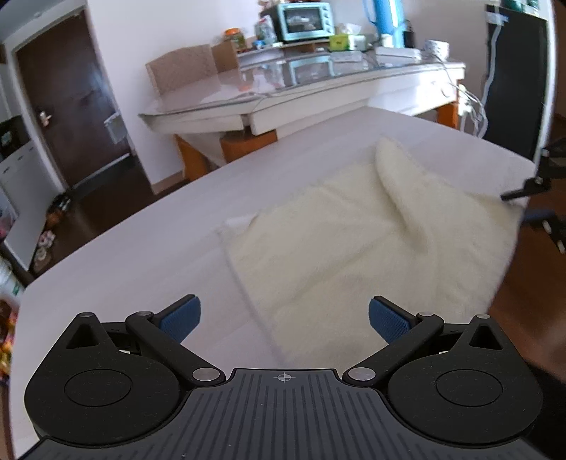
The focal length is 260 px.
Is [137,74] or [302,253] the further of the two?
[137,74]

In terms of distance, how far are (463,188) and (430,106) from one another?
23.78 inches

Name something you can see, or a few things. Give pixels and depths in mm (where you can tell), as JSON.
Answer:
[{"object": "cluttered glass-topped side table", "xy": [283, 96]}, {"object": "long white tabletop", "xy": [142, 248], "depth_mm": 289}]

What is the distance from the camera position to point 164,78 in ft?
4.12

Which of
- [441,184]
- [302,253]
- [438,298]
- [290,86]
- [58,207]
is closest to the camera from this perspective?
[438,298]

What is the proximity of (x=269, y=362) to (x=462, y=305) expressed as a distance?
0.484ft

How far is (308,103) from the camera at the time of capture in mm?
432

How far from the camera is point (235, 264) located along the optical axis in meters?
0.24

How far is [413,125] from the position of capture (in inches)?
16.25

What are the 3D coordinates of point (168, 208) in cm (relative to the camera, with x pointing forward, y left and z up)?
(34.7, 16.0, 3.5)

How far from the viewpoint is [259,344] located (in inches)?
6.91

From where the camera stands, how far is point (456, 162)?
0.992 feet

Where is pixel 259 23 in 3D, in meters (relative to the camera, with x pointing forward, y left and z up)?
(1.393, 0.160, 1.447)

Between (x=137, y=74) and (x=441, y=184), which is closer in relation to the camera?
(x=441, y=184)

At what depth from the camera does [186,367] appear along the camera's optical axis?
62 millimetres

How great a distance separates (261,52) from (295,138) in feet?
5.04

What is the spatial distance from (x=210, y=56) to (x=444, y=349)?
1789 millimetres

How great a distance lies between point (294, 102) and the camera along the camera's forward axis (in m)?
0.41
